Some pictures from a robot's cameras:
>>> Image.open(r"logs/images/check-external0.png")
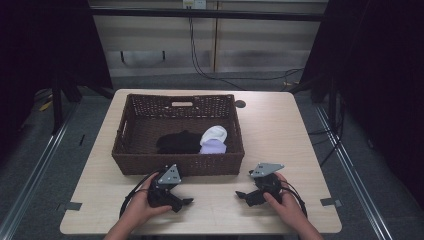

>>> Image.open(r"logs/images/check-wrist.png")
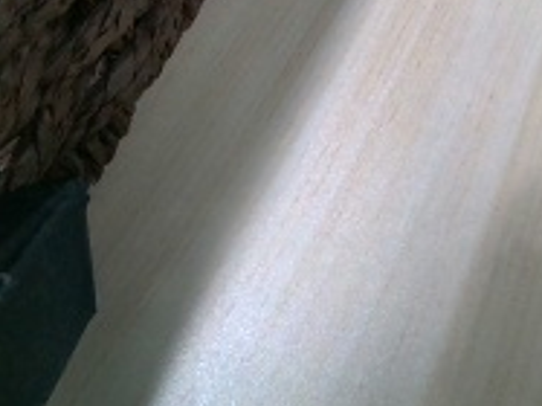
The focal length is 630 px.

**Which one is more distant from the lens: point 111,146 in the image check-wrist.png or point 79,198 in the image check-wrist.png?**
Point 111,146 in the image check-wrist.png.

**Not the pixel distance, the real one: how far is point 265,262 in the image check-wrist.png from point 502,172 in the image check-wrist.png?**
Around 47 mm.

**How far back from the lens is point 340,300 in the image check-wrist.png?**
Around 104 mm.

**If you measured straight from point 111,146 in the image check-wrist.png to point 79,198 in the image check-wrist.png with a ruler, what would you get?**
Around 30 mm.

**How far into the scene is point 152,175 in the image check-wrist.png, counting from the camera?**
Around 114 mm.

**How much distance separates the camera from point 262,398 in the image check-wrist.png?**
Around 97 mm.

